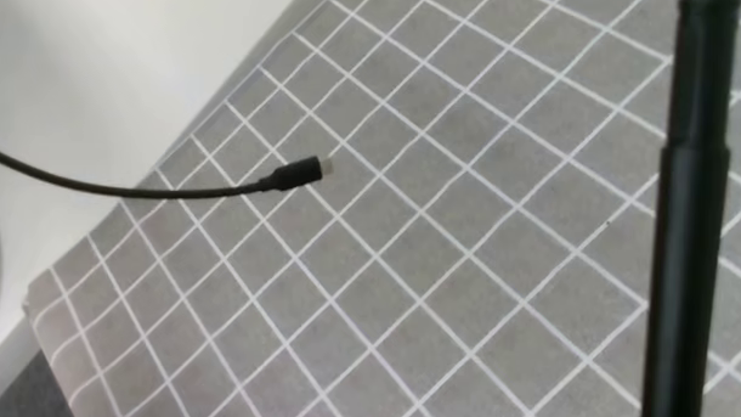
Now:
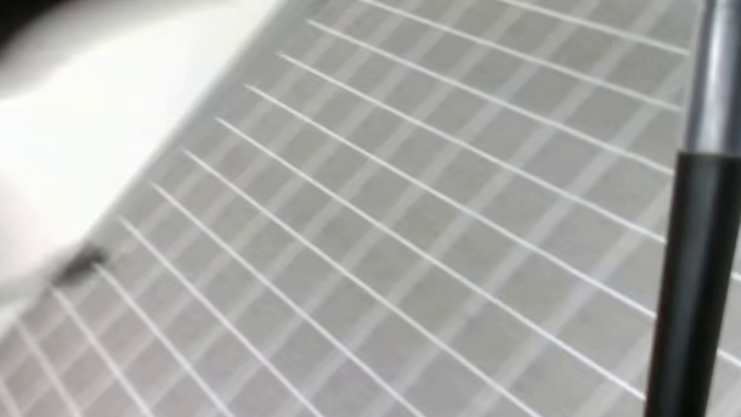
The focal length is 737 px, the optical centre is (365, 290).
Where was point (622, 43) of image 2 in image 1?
out of view
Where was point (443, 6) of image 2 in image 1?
out of view
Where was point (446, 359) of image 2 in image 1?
[609, 285]
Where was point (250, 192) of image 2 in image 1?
[393, 98]
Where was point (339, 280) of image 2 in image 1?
[488, 195]
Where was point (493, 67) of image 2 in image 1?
out of view
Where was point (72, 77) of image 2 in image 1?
out of view
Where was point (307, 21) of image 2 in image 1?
out of view
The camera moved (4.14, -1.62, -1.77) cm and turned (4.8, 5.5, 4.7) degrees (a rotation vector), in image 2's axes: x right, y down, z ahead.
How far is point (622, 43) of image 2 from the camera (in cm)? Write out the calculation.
In image 1: out of view, so can't triangulate
Depth by eye ≈ 44.3 cm
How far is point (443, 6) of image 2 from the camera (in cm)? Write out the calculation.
In image 1: out of view, so can't triangulate
Depth by eye ≈ 51.6 cm
